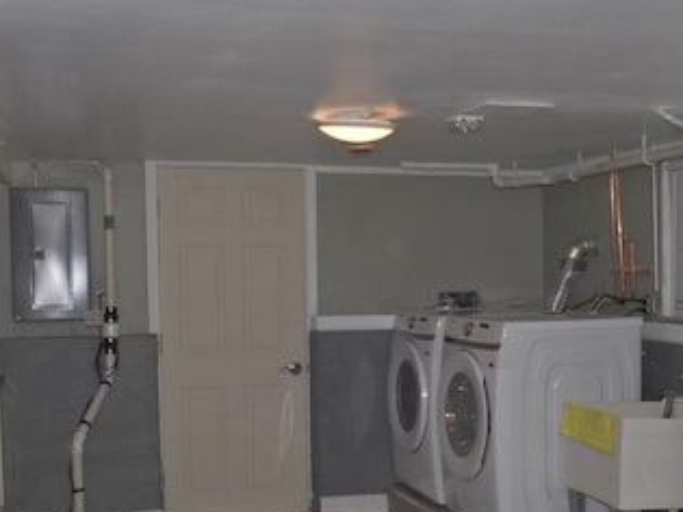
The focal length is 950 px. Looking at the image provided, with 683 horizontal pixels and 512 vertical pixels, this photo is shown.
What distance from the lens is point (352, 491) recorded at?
5.36 m

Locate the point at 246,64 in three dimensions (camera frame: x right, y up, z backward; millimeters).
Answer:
(-270, 541, -2770)

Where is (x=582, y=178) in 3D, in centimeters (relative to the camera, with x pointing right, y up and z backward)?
(132, 42, -525)

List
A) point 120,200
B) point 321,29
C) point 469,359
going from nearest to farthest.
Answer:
point 321,29 → point 469,359 → point 120,200

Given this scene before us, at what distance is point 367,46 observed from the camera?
8.47ft

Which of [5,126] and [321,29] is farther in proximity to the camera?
[5,126]

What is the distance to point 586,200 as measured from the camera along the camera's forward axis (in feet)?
17.5

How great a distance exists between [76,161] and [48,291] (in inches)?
27.4

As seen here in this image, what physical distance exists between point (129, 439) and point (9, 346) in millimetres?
781

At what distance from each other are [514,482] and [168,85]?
7.24 feet

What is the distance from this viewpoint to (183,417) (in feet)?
17.1

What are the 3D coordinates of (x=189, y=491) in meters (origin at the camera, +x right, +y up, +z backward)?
(-0.84, -1.31, -5.23)

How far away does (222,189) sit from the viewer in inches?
209

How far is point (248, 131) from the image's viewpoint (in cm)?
409

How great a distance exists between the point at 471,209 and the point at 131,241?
198cm

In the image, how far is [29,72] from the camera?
288cm

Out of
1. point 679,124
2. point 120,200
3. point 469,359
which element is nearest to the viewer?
point 679,124

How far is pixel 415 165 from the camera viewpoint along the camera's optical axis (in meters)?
5.33

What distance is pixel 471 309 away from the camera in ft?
17.1

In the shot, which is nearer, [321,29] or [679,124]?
[321,29]

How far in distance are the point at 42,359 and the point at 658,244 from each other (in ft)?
10.4

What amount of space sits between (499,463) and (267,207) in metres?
2.09

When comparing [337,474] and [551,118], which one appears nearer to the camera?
[551,118]
